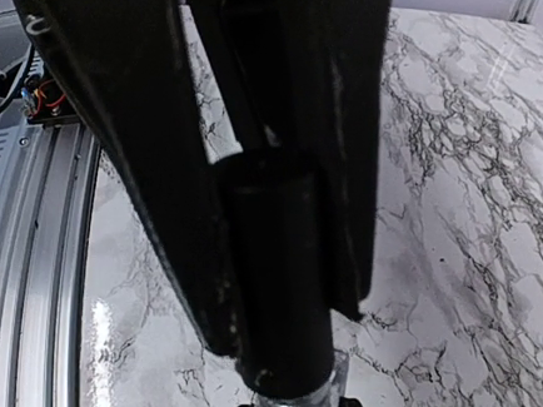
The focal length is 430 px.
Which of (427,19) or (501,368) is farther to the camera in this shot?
(427,19)

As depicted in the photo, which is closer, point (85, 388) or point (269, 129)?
point (269, 129)

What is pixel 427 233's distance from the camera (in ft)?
1.127

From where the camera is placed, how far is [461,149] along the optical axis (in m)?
0.413

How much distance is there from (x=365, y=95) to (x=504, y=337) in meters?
0.308

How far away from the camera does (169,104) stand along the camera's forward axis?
4.2 centimetres

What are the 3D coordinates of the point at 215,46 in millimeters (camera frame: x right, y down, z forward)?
(-12, -32, 85)

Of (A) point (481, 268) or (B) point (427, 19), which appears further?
(B) point (427, 19)

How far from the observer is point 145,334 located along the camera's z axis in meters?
0.275

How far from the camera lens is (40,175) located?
35.9cm

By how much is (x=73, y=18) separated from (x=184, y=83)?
0.013 meters

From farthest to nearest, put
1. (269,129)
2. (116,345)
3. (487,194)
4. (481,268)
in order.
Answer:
(487,194), (481,268), (116,345), (269,129)

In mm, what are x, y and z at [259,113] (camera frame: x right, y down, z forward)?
(-2, -17, 81)

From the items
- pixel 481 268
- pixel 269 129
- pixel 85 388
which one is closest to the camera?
pixel 269 129

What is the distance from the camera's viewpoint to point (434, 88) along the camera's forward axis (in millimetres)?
481

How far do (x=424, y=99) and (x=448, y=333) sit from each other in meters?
0.281

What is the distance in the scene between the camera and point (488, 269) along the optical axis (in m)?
0.323

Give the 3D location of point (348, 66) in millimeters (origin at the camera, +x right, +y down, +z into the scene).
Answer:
(9, -16, 48)

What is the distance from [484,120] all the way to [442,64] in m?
0.115

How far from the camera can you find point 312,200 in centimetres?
5.1

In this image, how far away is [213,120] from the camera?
42.4cm

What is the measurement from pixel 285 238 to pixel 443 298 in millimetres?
293

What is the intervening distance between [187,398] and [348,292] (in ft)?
0.749
